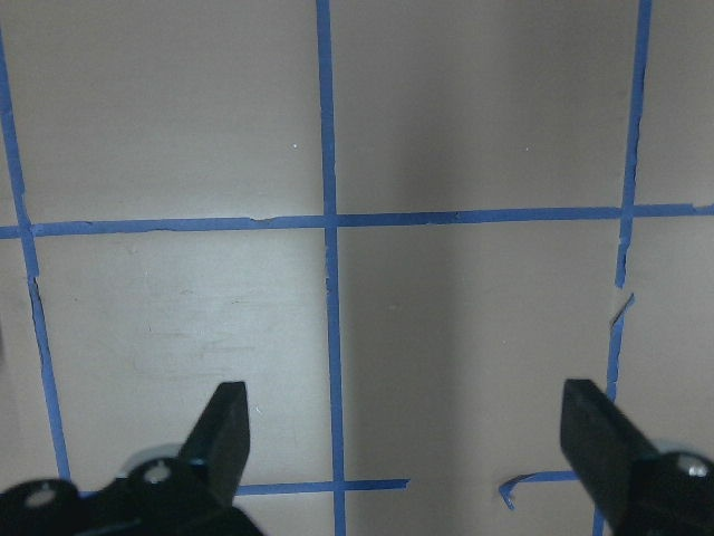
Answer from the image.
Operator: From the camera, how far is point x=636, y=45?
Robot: 39 cm.
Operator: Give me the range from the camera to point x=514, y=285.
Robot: 43 cm.
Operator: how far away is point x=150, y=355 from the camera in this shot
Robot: 44 cm.
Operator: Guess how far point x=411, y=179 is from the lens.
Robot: 41 cm.
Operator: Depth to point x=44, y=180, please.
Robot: 40 cm.
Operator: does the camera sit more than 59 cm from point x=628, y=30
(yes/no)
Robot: No.
